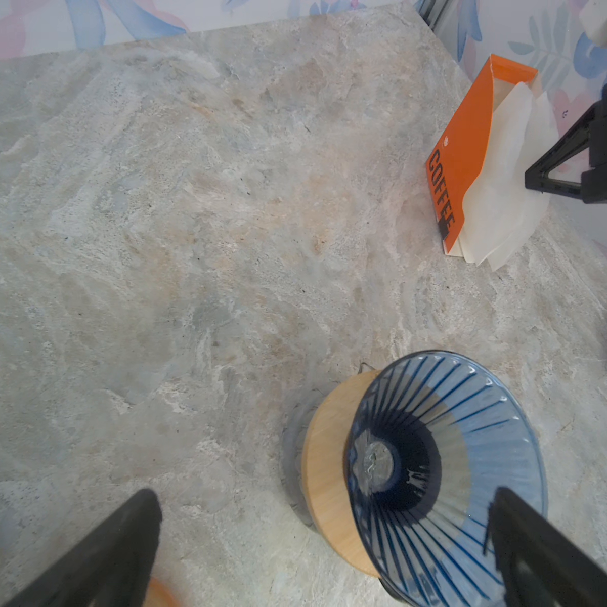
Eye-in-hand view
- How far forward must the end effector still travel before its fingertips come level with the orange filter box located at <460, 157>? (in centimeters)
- 33.4cm
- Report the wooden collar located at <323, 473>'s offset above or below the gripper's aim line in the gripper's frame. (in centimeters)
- 6.4cm down
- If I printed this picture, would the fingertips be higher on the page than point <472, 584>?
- Yes
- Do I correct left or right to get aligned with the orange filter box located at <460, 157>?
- Right
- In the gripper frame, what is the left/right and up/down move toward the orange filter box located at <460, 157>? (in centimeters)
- 15.0cm right; 6.0cm up
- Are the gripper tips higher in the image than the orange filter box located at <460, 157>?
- No
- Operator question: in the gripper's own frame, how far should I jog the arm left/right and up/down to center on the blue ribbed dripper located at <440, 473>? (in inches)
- 2.6in right; 3.0in down
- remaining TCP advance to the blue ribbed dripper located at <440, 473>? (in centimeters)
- 7.1cm
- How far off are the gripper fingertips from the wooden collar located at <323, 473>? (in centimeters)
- 8.9cm
